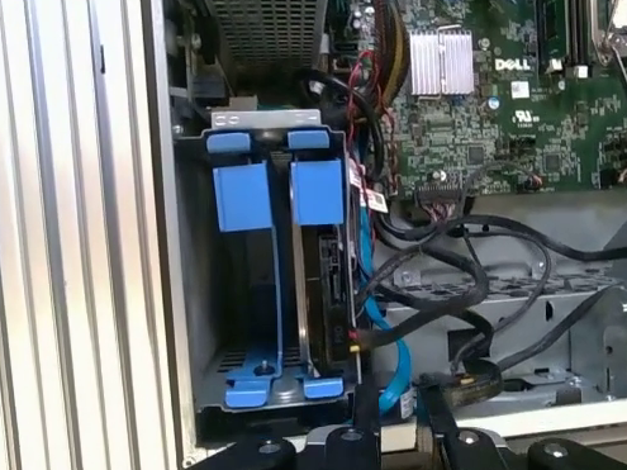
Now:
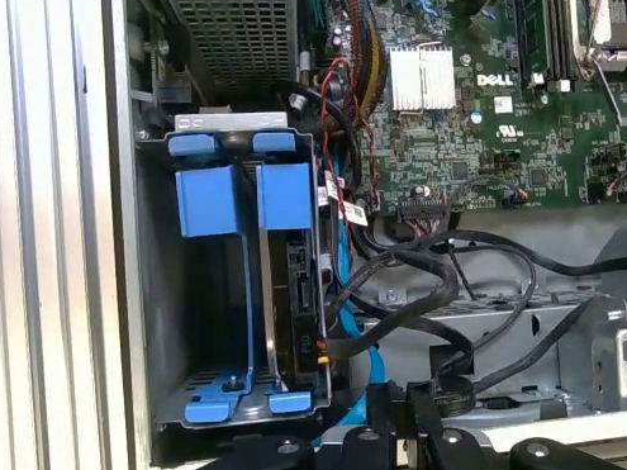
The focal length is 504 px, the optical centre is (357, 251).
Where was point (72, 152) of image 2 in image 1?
[93, 134]
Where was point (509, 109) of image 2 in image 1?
[526, 94]
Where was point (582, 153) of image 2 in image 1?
[596, 139]
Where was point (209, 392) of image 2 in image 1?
[242, 375]
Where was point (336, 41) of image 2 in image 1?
[356, 24]
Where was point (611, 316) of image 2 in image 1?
[625, 307]
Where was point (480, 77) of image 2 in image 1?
[498, 62]
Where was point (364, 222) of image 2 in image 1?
[384, 208]
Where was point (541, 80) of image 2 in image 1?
[559, 66]
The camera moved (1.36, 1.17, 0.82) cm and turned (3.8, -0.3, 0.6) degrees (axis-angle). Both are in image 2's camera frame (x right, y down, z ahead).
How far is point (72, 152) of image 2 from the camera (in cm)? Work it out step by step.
Match in image 1: (93, 134)
Lens distortion: small
Without the rotation = (93, 134) rotated by (-3.8, 0.3, -0.6) degrees = (99, 172)
Parallax in x = 99 - 72 = 27 px
Pixels from centre = 99 - 357 = -258 px
Depth = (focal length * move right - pixels from centre * move ahead) / parallax = (504 * 1.36 - (-258) * 0.82) / 27 = (685.44 - (-211.56)) / 27 = 897 / 27 = 33.2 cm
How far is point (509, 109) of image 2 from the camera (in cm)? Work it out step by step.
Match in image 1: (526, 94)
Lens distortion: small
Without the rotation = (526, 94) rotated by (-3.8, 0.3, -0.6) degrees = (524, 128)
Parallax in y = 128 - 109 = 19 px
Pixels from centre = 128 - 251 = -123 px
Depth = (focal length * move down - pixels from centre * move ahead) / parallax = (504 * 1.17 - (-123) * 0.82) / 19 = (589.68 - (-100.86)) / 19 = 690.54 / 19 = 36.3 cm
